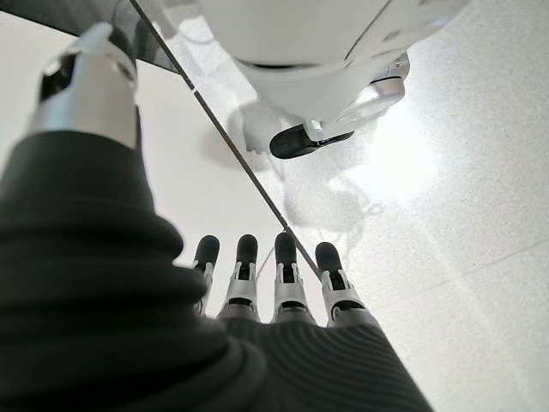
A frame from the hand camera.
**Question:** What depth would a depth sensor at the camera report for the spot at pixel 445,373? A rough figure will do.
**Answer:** 661 mm

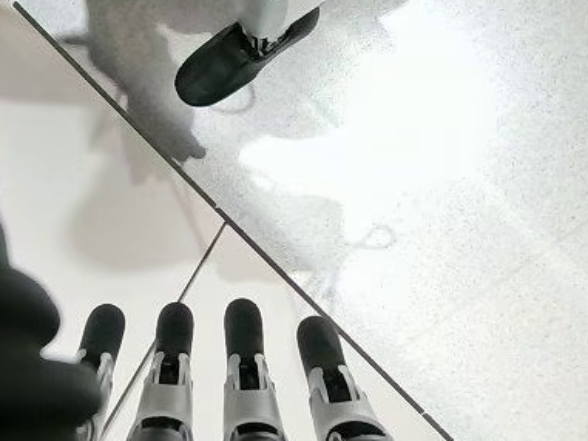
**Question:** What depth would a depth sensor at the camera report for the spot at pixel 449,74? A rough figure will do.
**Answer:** 626 mm

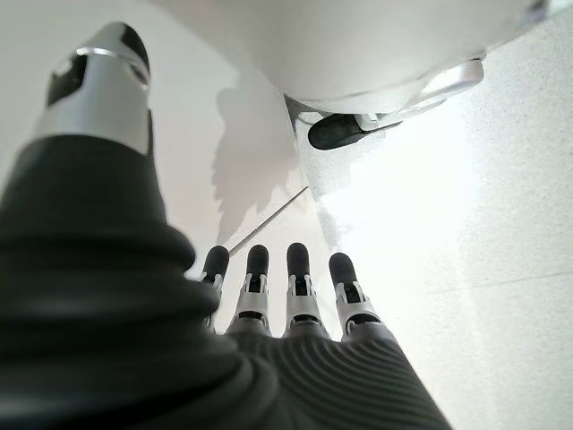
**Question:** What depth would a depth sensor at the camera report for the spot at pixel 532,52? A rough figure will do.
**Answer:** 505 mm

